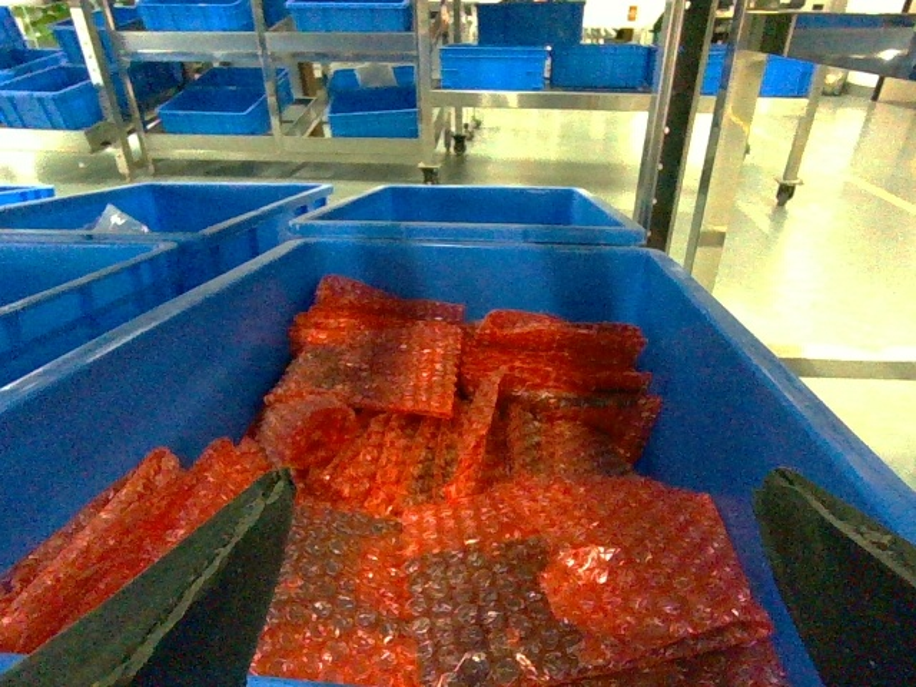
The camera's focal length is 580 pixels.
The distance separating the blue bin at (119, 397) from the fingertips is 27 cm.
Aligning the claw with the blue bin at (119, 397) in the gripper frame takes 19 cm to the left and 9 cm down.
